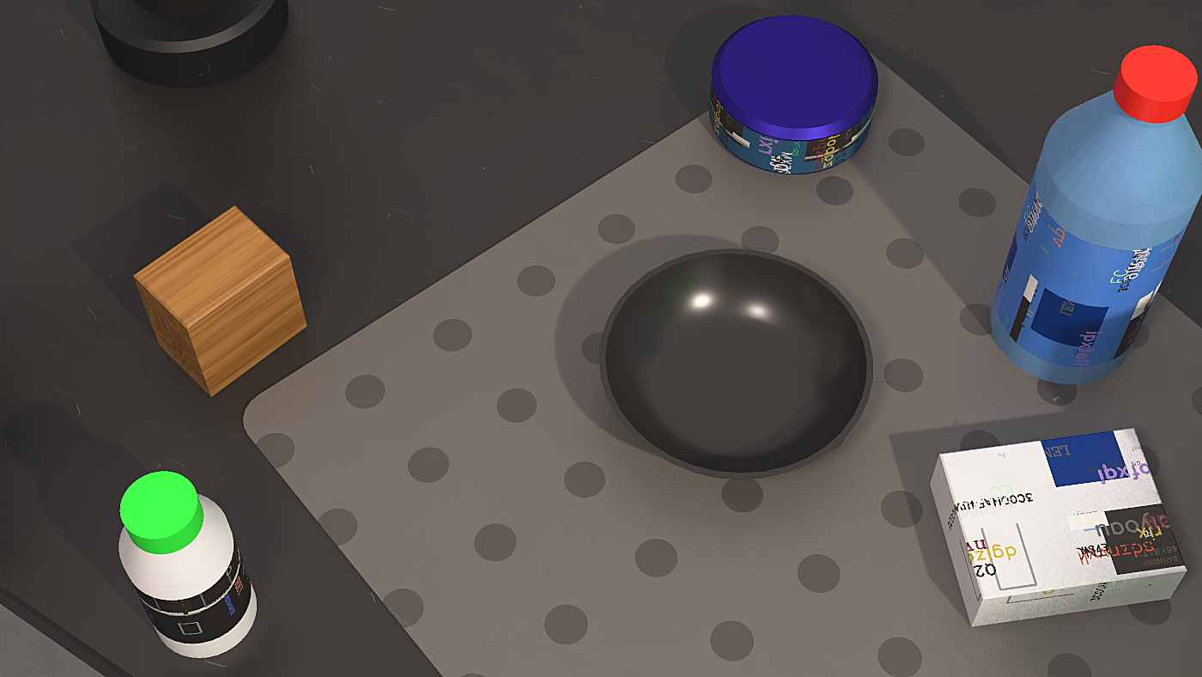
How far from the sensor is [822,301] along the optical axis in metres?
0.822

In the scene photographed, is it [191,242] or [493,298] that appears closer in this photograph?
[191,242]

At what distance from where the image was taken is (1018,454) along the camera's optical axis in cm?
77.0

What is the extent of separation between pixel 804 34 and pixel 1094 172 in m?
0.224

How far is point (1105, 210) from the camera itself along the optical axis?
0.722 m

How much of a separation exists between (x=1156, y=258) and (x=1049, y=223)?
47mm

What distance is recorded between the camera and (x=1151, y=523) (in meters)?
0.751

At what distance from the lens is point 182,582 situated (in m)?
0.694

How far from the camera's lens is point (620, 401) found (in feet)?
2.598

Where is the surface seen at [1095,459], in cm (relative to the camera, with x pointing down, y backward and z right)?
(5.3, -76.9, 21.8)

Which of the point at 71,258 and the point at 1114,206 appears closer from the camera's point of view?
the point at 1114,206

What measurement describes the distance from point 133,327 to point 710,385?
28.0 centimetres

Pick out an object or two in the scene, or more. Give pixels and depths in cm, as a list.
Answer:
- bowl [736,363]: 82.6 cm

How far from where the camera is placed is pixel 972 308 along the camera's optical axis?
84.9 cm

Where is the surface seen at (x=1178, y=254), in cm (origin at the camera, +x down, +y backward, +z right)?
(-4.2, -86.9, 28.7)

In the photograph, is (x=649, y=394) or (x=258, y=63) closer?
(x=649, y=394)

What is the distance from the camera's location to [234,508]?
0.791m

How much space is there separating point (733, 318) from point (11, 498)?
344 mm
